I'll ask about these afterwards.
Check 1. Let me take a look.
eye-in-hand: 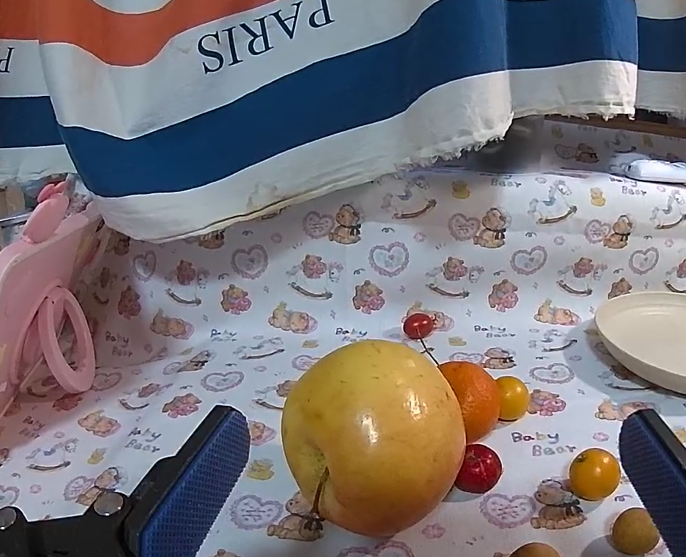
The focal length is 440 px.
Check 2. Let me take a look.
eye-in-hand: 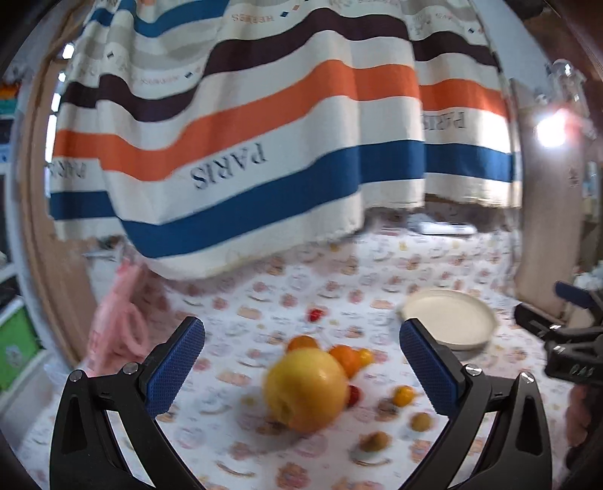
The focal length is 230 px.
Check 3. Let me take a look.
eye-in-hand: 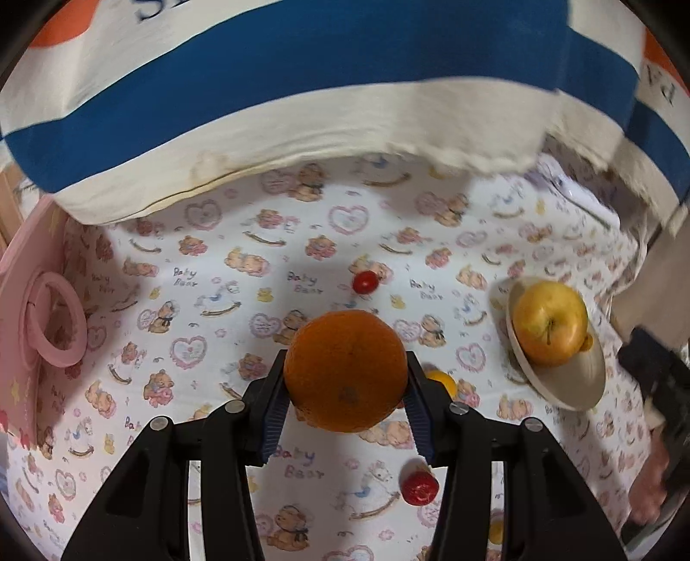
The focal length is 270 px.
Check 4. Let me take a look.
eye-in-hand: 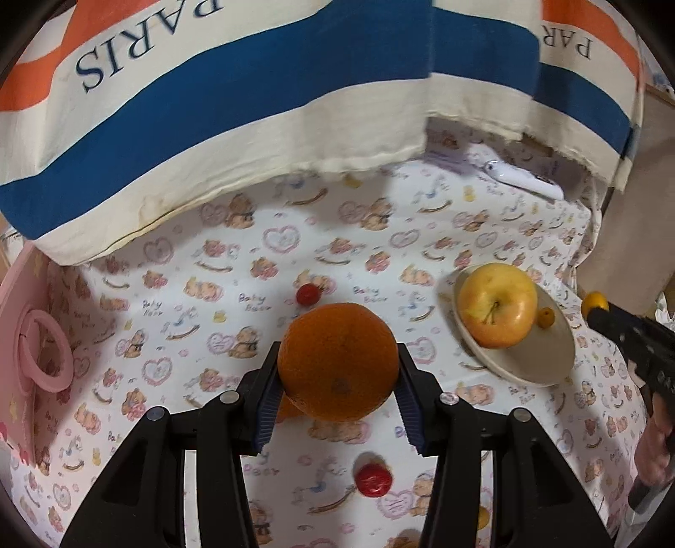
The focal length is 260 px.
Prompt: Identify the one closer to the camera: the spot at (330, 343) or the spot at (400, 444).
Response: The spot at (330, 343).

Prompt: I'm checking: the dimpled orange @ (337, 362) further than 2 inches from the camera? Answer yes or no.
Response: Yes.

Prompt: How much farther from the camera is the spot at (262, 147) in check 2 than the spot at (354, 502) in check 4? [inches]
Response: 7.4 inches.

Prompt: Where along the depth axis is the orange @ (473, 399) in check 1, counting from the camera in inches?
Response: 9.1 inches.

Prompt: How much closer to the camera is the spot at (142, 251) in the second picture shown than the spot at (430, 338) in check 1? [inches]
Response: 3.2 inches.

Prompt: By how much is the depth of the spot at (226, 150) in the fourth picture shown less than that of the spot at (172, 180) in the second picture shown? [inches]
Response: 6.6 inches.

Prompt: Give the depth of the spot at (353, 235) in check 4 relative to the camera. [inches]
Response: 10.2 inches.

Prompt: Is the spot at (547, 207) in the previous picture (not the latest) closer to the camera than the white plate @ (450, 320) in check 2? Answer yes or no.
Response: Yes.

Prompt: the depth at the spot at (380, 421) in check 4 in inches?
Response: 7.5 inches.

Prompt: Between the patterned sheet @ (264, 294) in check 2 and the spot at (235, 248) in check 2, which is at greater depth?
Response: The patterned sheet @ (264, 294) in check 2.

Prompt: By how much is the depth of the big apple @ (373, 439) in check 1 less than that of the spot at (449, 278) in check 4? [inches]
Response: 6.8 inches.

